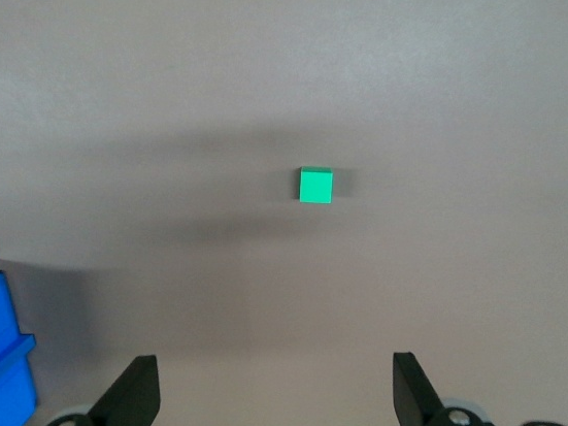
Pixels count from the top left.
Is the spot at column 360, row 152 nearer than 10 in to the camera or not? no
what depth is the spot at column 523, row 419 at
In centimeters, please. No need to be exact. 55 cm
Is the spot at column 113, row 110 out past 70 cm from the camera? no
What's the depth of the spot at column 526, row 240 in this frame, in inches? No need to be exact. 19 in
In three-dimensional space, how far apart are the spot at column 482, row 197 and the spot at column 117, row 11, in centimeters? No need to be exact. 46 cm
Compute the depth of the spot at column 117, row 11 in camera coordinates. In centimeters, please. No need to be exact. 44 cm
